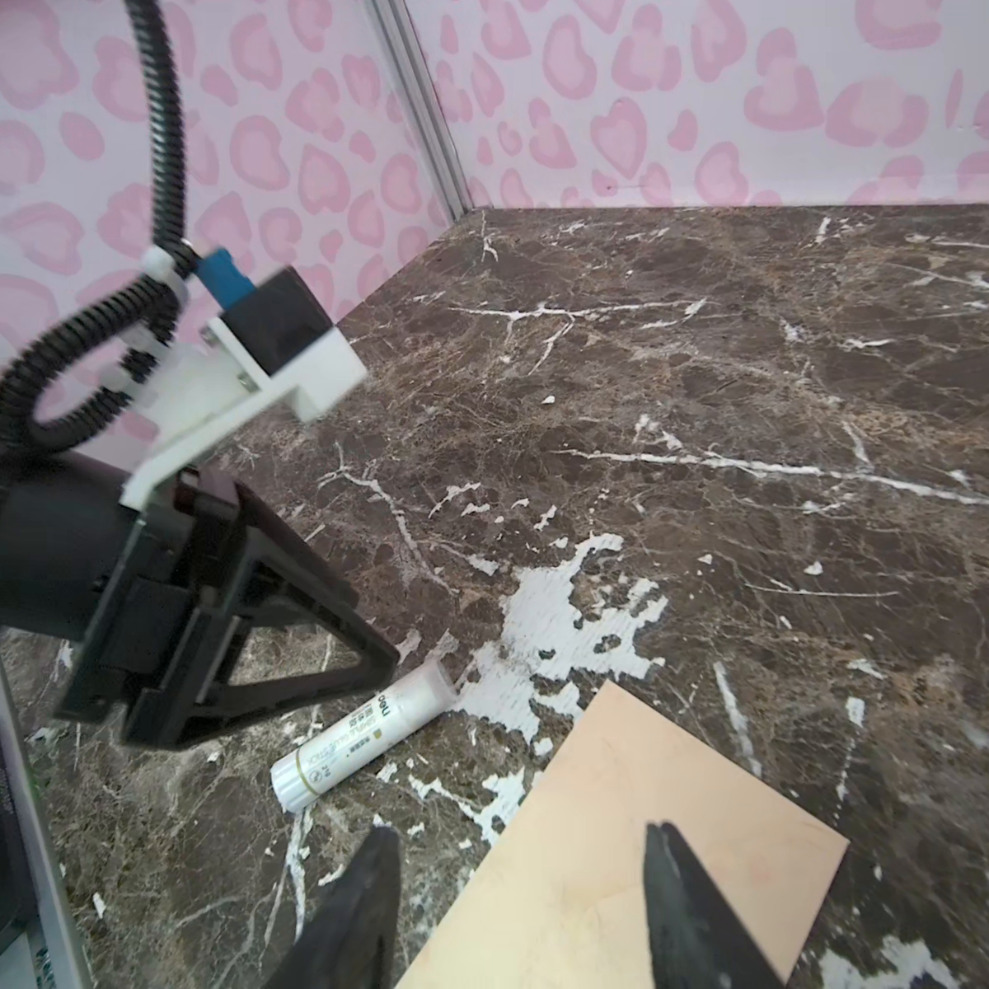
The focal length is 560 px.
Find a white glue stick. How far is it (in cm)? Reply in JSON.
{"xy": [419, 695], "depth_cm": 28.6}
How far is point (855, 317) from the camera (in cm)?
38.7
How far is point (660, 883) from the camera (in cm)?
7.9
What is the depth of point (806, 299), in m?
0.416
